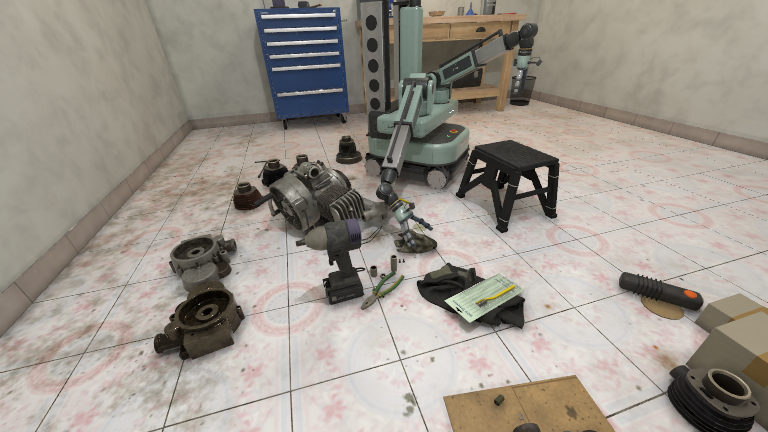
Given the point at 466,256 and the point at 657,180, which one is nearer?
the point at 466,256

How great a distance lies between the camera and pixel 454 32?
9.064ft

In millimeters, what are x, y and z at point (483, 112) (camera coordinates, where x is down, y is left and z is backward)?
(-1119, -1076, -3279)

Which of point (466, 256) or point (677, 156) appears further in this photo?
point (677, 156)

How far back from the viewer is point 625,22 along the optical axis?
2614 millimetres

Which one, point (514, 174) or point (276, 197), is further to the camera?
point (276, 197)

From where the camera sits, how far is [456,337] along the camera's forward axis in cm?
91.3

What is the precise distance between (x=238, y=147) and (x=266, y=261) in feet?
5.459

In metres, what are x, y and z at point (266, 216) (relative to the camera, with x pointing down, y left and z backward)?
(0.003, 0.604, -1.557)

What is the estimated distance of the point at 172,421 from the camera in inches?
29.10

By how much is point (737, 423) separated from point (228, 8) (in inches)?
146.43

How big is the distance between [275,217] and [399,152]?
715 mm

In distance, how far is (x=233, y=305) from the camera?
37.46 inches

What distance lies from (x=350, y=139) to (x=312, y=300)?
136.8cm

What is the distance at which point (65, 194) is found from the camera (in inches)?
52.57

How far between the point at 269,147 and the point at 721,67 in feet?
10.913

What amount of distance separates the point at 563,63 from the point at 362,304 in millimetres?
3586

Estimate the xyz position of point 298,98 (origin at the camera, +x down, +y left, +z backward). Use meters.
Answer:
(-1.072, 0.780, -2.766)

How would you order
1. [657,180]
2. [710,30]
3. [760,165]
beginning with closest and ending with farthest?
1. [657,180]
2. [760,165]
3. [710,30]

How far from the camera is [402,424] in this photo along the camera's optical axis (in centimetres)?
71.7

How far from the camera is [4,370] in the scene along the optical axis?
0.870m

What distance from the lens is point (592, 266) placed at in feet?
3.798

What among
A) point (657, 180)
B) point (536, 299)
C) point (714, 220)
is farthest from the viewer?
point (657, 180)
